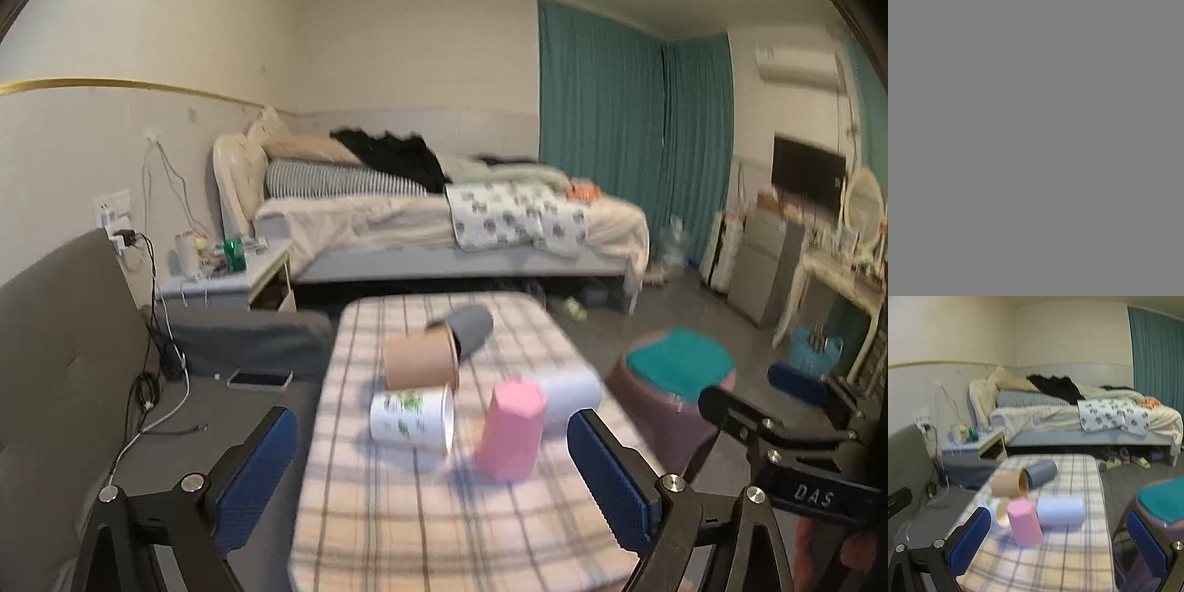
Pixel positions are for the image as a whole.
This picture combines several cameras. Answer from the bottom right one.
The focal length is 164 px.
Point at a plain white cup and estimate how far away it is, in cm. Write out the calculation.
Position in the image: (1061, 511)
Edges: (1060, 495), (1061, 525)
Size in pixels = √((1061 − 1060)² + (525 − 495)²) = 30 px
True size ≈ 6.6 cm
Depth = focal length × true size ÷ size in pixels = 164 × 6.6 ÷ 30 = 36.1 cm
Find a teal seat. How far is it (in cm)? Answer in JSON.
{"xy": [1172, 509], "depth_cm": 41.4}
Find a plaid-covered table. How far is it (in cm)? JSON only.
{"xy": [1059, 559], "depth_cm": 28.2}
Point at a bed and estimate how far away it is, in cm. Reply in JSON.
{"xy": [1046, 437], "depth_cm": 149.2}
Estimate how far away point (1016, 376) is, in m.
2.556
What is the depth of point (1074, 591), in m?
0.215
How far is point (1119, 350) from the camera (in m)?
2.230
